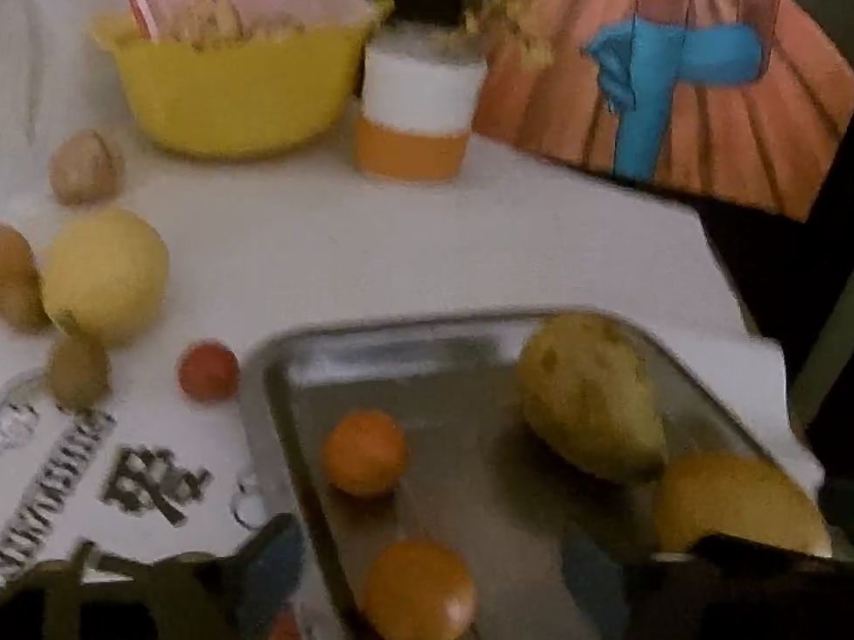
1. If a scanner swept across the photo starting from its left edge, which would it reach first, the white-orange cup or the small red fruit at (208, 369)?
the small red fruit
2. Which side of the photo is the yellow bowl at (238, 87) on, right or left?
left
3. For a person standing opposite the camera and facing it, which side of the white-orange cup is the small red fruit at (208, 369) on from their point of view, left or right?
right
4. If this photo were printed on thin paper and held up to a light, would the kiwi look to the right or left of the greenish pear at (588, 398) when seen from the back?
right
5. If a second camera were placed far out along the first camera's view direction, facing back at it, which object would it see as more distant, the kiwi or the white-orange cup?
the kiwi
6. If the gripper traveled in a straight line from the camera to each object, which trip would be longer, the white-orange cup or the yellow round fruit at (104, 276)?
the white-orange cup
